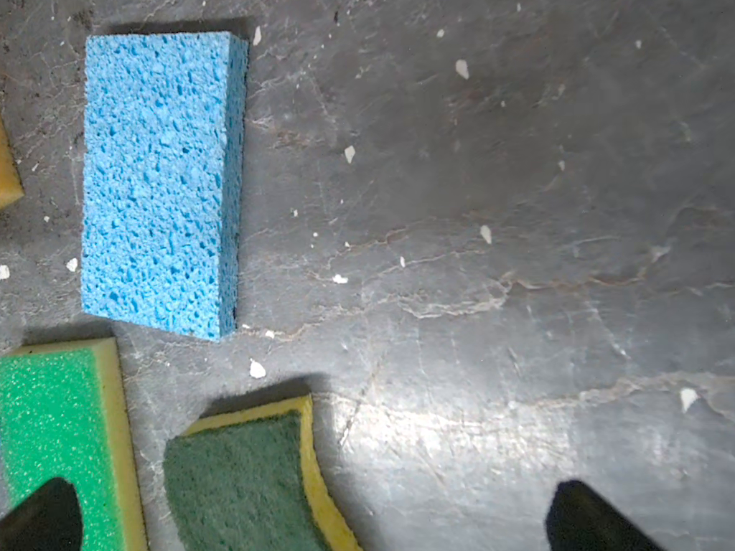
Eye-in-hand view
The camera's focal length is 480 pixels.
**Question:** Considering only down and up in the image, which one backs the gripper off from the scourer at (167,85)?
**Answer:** Down

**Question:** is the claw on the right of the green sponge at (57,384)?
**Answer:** Yes

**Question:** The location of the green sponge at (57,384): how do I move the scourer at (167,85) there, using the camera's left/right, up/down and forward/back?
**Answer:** Left by 6 cm, down by 13 cm, forward by 3 cm

